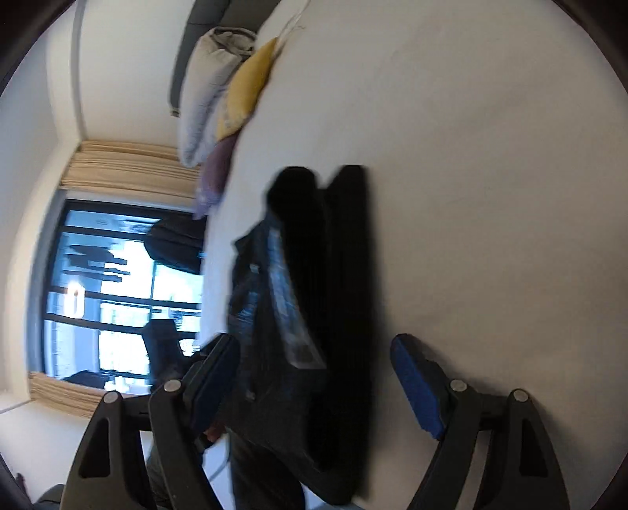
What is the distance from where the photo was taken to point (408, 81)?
126 mm

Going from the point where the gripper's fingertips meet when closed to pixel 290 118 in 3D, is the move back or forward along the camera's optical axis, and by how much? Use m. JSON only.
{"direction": "forward", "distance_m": 0.207}

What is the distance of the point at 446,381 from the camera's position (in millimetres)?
73

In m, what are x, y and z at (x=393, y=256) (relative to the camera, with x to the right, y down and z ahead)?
(0.044, -0.008, 0.130)

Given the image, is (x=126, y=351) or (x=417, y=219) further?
(x=126, y=351)

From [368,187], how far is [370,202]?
0.013 m

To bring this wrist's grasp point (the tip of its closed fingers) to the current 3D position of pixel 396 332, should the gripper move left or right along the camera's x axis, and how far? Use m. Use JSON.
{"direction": "right", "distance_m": 0.042}

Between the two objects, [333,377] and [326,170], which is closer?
[333,377]

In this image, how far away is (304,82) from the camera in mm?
317

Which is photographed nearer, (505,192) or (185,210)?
(505,192)

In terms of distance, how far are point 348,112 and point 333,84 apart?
8.2 centimetres

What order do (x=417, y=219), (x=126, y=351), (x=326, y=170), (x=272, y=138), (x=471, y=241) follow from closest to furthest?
(x=471, y=241)
(x=417, y=219)
(x=326, y=170)
(x=272, y=138)
(x=126, y=351)

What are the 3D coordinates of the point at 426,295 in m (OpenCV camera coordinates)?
(0.053, 0.012, 0.106)

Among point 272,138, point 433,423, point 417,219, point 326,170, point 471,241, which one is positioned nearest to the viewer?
point 433,423

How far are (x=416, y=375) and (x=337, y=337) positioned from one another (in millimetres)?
58

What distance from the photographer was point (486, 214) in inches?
3.25

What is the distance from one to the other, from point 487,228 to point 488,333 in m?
0.043

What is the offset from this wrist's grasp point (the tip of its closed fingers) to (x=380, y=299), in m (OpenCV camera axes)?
(0.036, -0.020, 0.005)

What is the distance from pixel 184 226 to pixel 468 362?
221.0cm

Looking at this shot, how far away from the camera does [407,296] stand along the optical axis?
0.118m

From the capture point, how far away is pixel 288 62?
467mm

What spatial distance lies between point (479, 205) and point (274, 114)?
1.620 feet

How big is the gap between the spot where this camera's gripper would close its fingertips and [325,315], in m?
0.014

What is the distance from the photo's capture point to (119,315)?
1969 mm

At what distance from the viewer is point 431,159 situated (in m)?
0.112

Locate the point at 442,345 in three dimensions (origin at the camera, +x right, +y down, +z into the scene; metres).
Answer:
(0.057, 0.033, 0.094)

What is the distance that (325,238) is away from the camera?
14.7 centimetres
